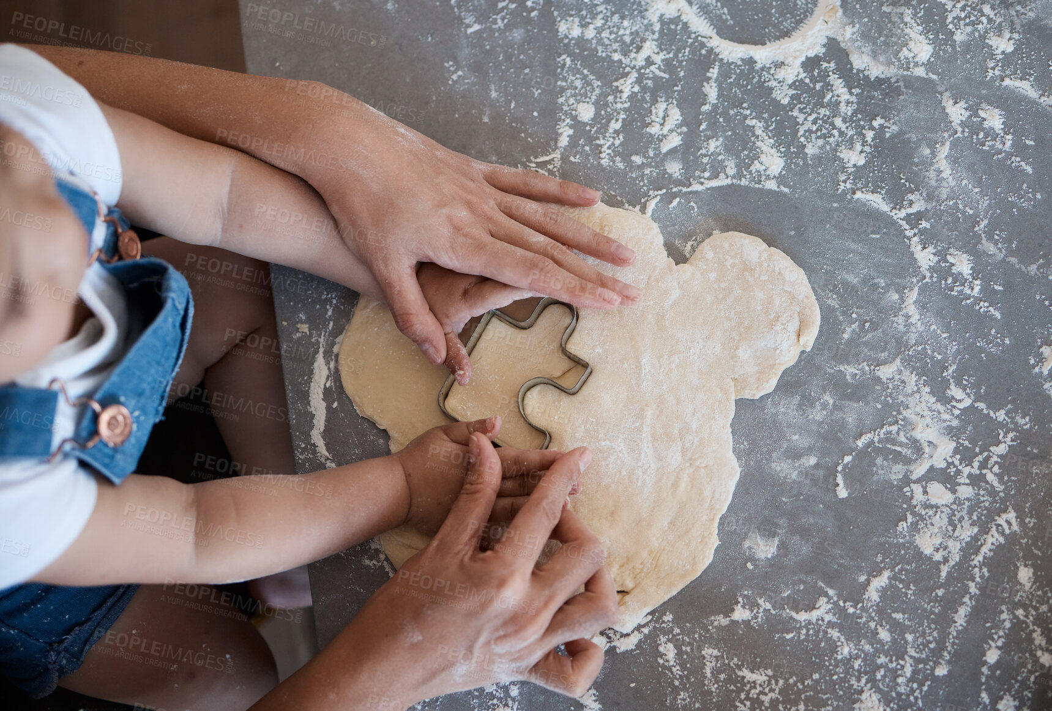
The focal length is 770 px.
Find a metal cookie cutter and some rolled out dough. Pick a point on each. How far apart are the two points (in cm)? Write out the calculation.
Metal cookie cutter: pixel (531, 380), depth ≈ 37.4 cm
Rolled out dough: pixel (630, 393), depth ≈ 37.7 cm
Gap in the image plane ≈ 4.9 cm
Depth gap = 37.7 - 37.4 = 0.3 cm
Total distance = √(gap in the image plane² + depth gap²) = √(4.9² + 0.3²) = 4.9 cm
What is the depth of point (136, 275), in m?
0.319
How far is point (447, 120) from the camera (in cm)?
42.7
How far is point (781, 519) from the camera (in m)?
0.382
